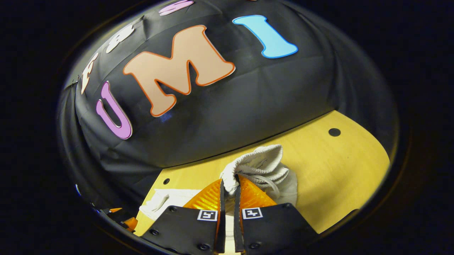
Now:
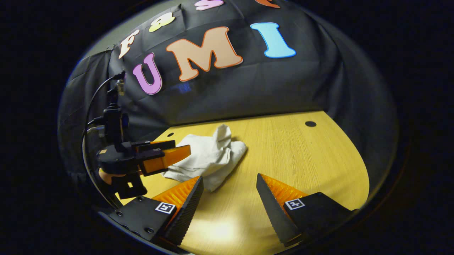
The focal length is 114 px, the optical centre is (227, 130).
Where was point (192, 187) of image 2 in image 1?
moved
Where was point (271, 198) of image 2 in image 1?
on the gripper
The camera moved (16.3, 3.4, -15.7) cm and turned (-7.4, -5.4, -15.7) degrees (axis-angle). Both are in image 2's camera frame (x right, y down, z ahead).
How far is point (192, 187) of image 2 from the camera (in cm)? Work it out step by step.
Match in image 1: it moved, so can't triangulate
Depth ≈ 11.3 cm
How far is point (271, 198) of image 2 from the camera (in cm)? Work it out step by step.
Match in image 1: it moves with the camera, so can't triangulate
Depth ≈ 8.5 cm
